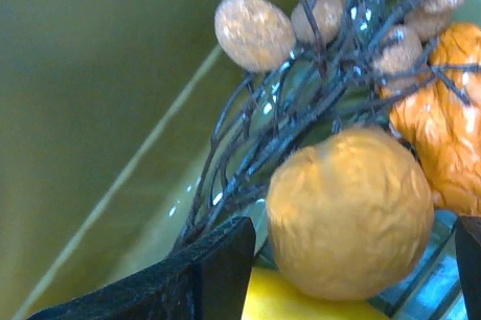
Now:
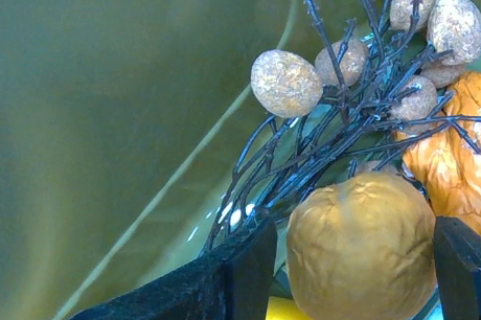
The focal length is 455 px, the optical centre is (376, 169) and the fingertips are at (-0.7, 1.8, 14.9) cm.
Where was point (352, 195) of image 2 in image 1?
[333, 150]
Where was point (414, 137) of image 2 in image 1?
[400, 94]
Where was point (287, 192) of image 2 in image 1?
[268, 157]
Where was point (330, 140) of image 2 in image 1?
[310, 99]
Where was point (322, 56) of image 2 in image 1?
[297, 11]
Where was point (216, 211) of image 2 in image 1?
[197, 183]
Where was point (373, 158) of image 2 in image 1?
[359, 119]
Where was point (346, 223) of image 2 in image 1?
[326, 180]
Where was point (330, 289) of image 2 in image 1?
[313, 250]
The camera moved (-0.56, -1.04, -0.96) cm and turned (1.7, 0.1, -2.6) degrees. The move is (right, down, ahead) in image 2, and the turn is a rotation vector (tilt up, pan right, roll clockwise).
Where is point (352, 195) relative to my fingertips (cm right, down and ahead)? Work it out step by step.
Same point in image 1: (333, 150)
Lens distortion: small
Without the rotation = (333, 150) rotated by (-1.7, -0.1, 2.6) degrees = (333, 162)
Parallax in y = 162 − 195 = -33 px
Pixels from centre = 162 − 169 = -7 px
Depth = (focal length × move down − pixels from centre × move ahead) / parallax = (455 × (-1.04) − (-7) × (-0.96)) / (-33) = (-473.2 − 6.72) / (-33) = -479.92 / (-33) = 14.5 cm
Right of the camera = (x − centre x) × depth / focal length = (352 − 376) × 14.5 / 455 = -0.8 cm
Down from the camera = (y − centre y) × depth / focal length = (195 − 169) × 14.5 / 455 = 0.8 cm
From the fingertips = (right, down, depth) − fingertips = (-0.8, 0.8, 14.5) − (-0.7, 1.8, 14.9) = (-0.1, -1.0, -0.4) cm
Between the fingers? maybe
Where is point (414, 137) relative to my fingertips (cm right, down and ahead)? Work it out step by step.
Same point in image 1: (400, 94)
Lens distortion: small
Without the rotation = (400, 94) rotated by (-1.7, -0.1, 2.6) degrees = (402, 109)
Parallax in y = 109 − 137 = -28 px
Pixels from centre = 109 − 169 = -60 px
Depth = (focal length × move down − pixels from centre × move ahead) / parallax = (455 × (-1.04) − (-60) × (-0.96)) / (-28) = (-473.2 − 57.6) / (-28) = -530.8 / (-28) = 19.0 cm
Right of the camera = (x − centre x) × depth / focal length = (414 − 376) × 19.0 / 455 = 1.6 cm
Down from the camera = (y − centre y) × depth / focal length = (137 − 169) × 19.0 / 455 = -1.3 cm
From the fingertips = (right, down, depth) − fingertips = (1.6, -1.3, 19.0) − (-0.7, 1.8, 14.9) = (2.3, -3.1, 4.1) cm
Between the fingers? no
